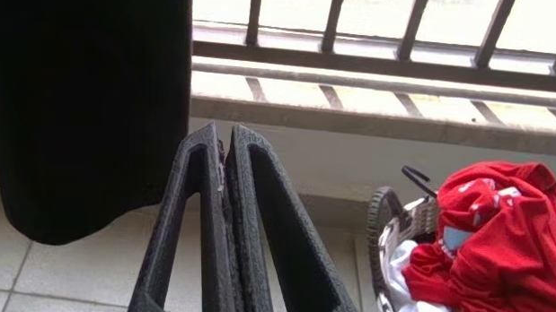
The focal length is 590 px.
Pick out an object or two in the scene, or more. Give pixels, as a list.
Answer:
- basket (387, 215)

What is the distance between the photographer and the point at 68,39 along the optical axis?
0.330 metres

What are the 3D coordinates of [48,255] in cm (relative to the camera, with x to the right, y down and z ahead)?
(-41.1, 17.7, 98.9)

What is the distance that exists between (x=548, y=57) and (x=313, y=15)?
390 mm

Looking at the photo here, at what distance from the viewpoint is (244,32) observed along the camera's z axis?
995mm

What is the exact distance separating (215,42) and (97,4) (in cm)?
66.4

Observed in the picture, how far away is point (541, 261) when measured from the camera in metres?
0.587

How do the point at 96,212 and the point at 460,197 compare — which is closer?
the point at 96,212

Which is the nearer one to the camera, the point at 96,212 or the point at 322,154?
the point at 96,212

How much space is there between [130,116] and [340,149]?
26.32 inches

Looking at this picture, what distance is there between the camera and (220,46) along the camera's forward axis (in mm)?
980

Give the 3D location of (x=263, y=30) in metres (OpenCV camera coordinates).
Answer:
(-0.030, -0.214, 1.011)

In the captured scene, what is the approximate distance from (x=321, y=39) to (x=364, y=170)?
0.774ft

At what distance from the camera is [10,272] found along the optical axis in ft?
3.098

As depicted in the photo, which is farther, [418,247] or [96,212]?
[418,247]

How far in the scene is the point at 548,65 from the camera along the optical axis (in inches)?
40.86

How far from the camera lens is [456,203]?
26.16 inches

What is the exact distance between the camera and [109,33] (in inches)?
13.20
